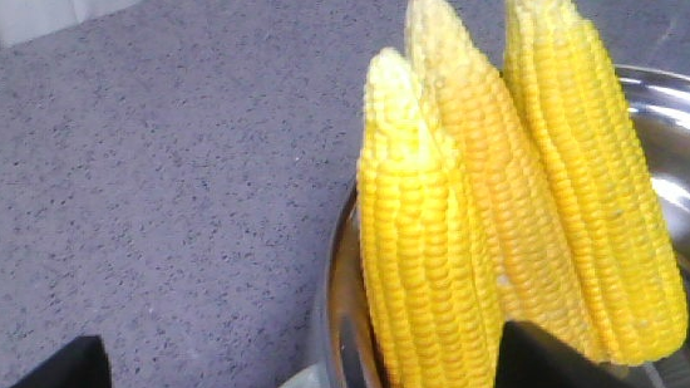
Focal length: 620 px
<question>Imagine wiping the image blank with a sideways stroke beginning at the right border. Does the corn vanish ahead of the centre point?</question>
<answer>yes</answer>
<question>If the gripper's lateral error is its position minus the corn's, with leftward positive in the camera view, is that error negative or positive?</question>
<answer>positive</answer>
